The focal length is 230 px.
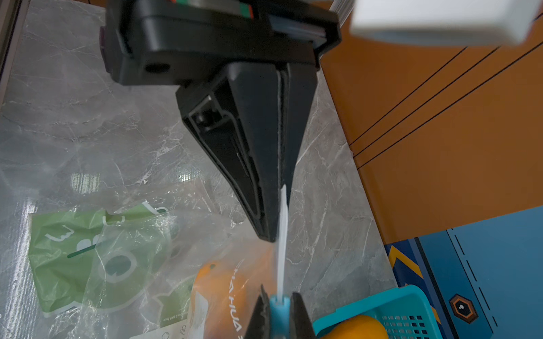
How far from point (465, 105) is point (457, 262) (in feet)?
0.914

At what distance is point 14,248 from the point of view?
1.033 ft

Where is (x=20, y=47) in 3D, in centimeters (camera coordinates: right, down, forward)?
(-44.4, -20.1, 42.8)

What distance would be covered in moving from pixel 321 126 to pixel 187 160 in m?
0.369

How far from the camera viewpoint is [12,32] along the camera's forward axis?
1.440 ft

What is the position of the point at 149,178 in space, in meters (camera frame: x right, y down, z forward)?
(-0.214, 0.015, 0.414)

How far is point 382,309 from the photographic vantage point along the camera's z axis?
1.464 feet

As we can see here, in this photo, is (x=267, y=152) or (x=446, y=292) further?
(x=446, y=292)

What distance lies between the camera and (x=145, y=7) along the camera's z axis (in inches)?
2.60

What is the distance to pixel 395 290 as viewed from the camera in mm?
381

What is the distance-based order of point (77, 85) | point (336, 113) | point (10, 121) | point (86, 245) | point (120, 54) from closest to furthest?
point (120, 54), point (86, 245), point (10, 121), point (77, 85), point (336, 113)

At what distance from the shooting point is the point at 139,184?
404 millimetres

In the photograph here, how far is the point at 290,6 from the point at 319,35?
0.025 m

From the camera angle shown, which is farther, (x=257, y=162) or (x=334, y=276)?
(x=334, y=276)

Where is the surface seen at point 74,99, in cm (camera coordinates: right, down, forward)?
(-35.0, -11.6, 42.4)

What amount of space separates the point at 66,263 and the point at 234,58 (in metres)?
0.355

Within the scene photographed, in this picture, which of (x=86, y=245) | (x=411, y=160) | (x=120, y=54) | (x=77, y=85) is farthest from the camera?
(x=411, y=160)

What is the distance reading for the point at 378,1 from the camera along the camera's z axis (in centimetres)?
4.7

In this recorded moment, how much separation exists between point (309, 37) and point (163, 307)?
0.382m

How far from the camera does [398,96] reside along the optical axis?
0.532 meters

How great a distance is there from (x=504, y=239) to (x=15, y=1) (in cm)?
97.6

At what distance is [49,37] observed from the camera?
1.493 feet

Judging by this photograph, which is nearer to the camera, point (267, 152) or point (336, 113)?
point (267, 152)
